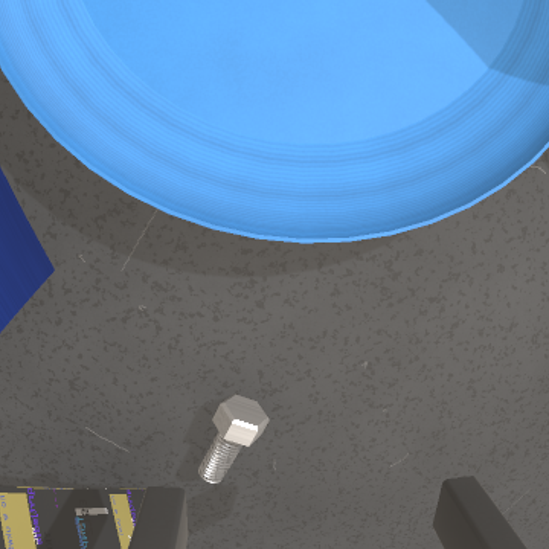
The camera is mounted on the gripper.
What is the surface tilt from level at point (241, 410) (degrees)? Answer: 90°
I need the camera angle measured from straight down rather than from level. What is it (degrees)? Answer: 23°
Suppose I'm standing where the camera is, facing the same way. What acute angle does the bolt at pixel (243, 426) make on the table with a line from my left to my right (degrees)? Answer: 66°
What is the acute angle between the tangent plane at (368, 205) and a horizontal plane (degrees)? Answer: 33°
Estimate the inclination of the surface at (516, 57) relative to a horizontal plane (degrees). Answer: 20°
